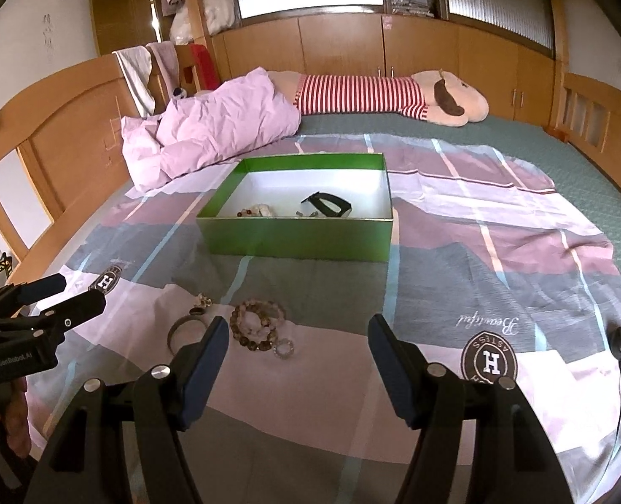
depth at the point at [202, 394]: 7.4 cm
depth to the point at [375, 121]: 81.5 cm
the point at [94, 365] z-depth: 24.8 cm
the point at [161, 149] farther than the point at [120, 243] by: 15.1 cm
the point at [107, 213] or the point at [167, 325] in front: the point at [167, 325]
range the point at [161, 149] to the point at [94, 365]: 58.3 cm
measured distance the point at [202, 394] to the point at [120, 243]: 53.0 cm
